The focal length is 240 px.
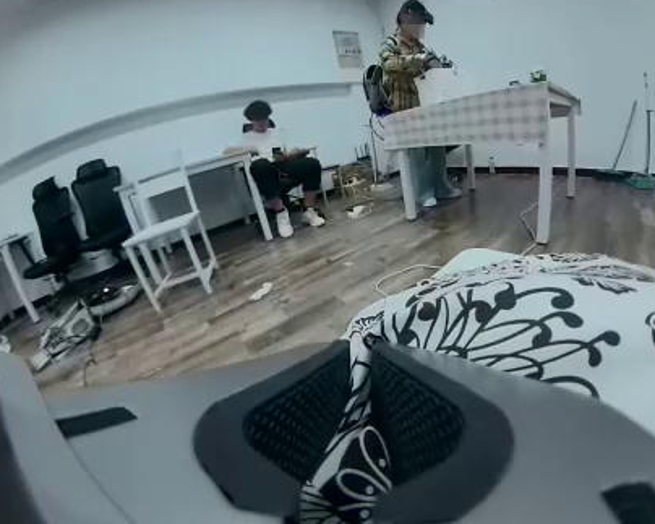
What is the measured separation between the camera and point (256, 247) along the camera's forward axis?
1956mm

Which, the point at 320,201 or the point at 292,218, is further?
the point at 320,201

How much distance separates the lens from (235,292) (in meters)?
1.351

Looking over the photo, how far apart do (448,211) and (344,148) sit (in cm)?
200.6

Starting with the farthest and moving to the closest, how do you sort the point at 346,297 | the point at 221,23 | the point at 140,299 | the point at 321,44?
1. the point at 321,44
2. the point at 221,23
3. the point at 140,299
4. the point at 346,297

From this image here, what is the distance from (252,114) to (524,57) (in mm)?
2855

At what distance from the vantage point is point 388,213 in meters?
1.967

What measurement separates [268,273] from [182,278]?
0.580 metres

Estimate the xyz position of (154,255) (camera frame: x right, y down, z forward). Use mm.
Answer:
(-1787, -14, 2326)

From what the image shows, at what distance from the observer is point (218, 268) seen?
1.736 m

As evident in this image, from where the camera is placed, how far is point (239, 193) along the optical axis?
2.707 metres

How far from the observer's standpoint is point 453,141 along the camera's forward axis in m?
1.087

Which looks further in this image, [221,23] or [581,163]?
[221,23]

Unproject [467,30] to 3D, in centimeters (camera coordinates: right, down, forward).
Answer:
(156.2, -262.2, 174.6)

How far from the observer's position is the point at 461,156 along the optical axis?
2760mm

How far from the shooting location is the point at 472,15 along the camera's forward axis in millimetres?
1593

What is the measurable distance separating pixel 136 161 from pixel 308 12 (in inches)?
106.74
